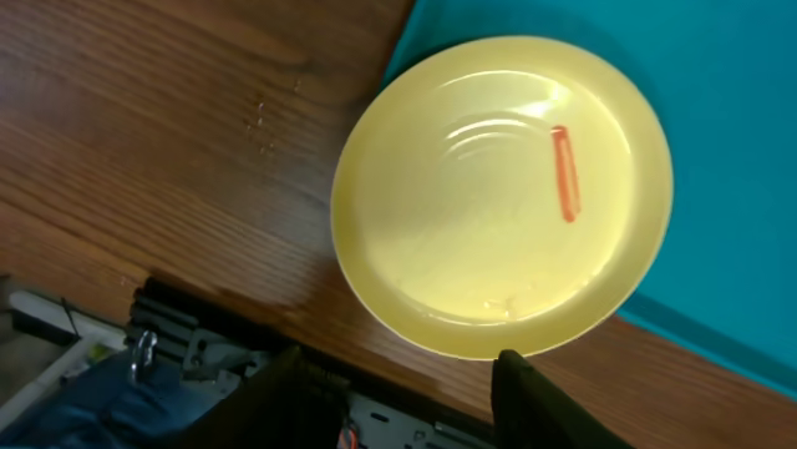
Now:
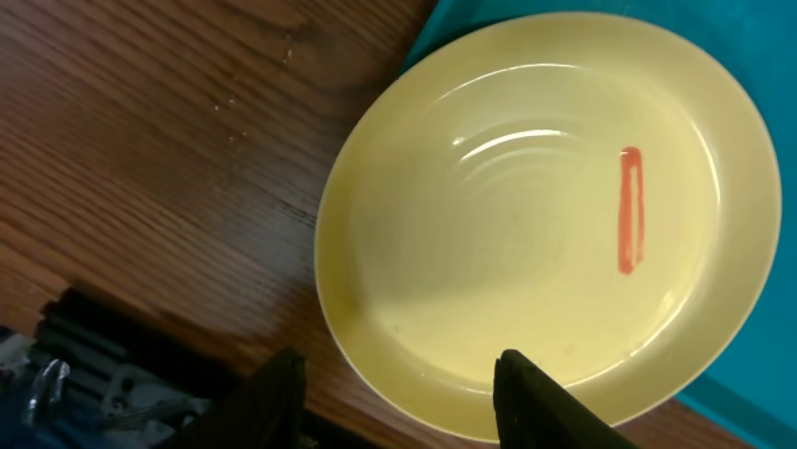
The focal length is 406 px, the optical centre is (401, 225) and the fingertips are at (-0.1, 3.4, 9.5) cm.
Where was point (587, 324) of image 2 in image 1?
[545, 264]
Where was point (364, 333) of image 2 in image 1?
[376, 286]
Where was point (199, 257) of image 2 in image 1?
[245, 243]
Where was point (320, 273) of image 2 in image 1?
[338, 242]
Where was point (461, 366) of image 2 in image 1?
[451, 304]
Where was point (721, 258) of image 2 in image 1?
[639, 206]
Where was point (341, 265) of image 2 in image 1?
[353, 235]
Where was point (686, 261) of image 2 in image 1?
[614, 209]
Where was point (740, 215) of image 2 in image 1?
[648, 173]
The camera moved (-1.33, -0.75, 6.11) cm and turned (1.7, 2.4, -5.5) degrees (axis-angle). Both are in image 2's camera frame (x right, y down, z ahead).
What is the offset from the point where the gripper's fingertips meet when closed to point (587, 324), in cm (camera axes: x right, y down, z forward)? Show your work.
Same point in image 1: (545, 264)
Lens distortion: small
With the camera's turn undone = (545, 264) rotated by (-1.7, -2.4, 5.5) degrees = (522, 288)
Shift in x = 522 − 587 = -65 px
Pixels from centre = 522 − 401 = 121 px
Depth = (focal length × move right − pixels from centre × move ahead) / shift = (406 × (-1.33) − 121 × 6.11) / (-65) = (-539.98 − 739.31) / (-65) = -1279.29 / (-65) = 19.7 cm
Right of the camera = (x − centre x) × depth / focal length = (587 − 401) × 19.7 / 406 = 9.0 cm
Down from the camera = (y − centre y) × depth / focal length = (324 − 225) × 19.7 / 406 = 4.8 cm
Offset = (right, down, depth) − fingertips = (9.0, 4.8, 19.7) − (-0.1, 3.4, 9.5) = (9.1, 1.4, 10.2) cm
Between the fingers? no
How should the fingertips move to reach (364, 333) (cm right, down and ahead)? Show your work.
Same point in image 1: (376, 286)
Lens distortion: small
With the camera's turn undone = (376, 286) rotated by (-1.7, -2.4, 5.5) degrees = (352, 295)
Shift in y = 295 − 333 = -38 px
Pixels from centre = 295 − 225 = 70 px
Depth = (focal length × move down − pixels from centre × move ahead) / shift = (406 × (-0.75) − 70 × 6.11) / (-38) = (-304.5 − 427.7) / (-38) = -732.2 / (-38) = 19.3 cm
Right of the camera = (x − centre x) × depth / focal length = (364 − 401) × 19.3 / 406 = -1.8 cm
Down from the camera = (y − centre y) × depth / focal length = (333 − 225) × 19.3 / 406 = 5.1 cm
Offset = (right, down, depth) − fingertips = (-1.8, 5.1, 19.3) − (-0.1, 3.4, 9.5) = (-1.7, 1.7, 9.8) cm
Between the fingers? no
